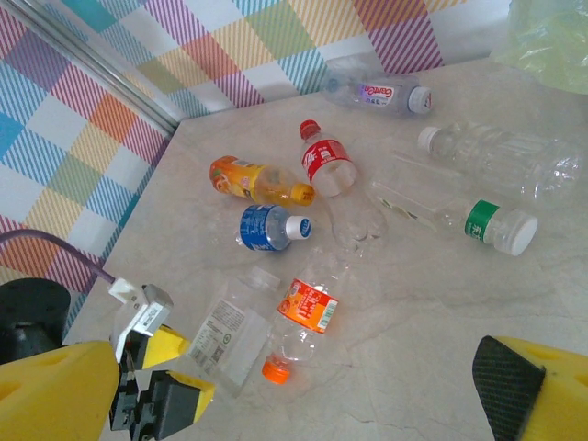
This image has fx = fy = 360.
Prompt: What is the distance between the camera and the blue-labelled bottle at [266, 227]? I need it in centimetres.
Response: about 46.6 centimetres

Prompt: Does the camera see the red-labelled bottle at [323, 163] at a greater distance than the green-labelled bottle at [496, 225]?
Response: yes

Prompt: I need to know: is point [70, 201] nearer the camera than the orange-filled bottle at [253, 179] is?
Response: no

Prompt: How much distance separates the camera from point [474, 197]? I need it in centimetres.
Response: about 34.0 centimetres

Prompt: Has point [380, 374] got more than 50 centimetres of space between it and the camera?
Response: no

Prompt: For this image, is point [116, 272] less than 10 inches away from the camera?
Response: no

